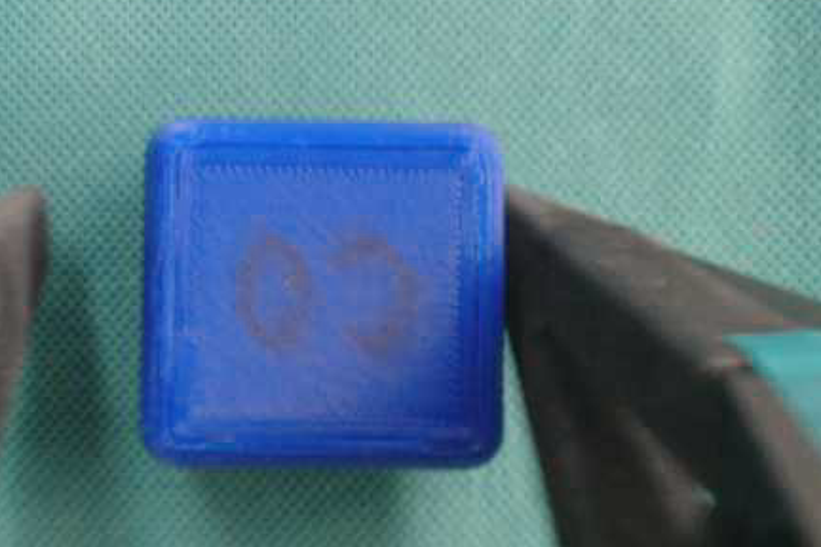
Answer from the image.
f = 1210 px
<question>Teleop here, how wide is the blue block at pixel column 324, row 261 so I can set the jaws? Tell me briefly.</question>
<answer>4.1cm, roughly.</answer>
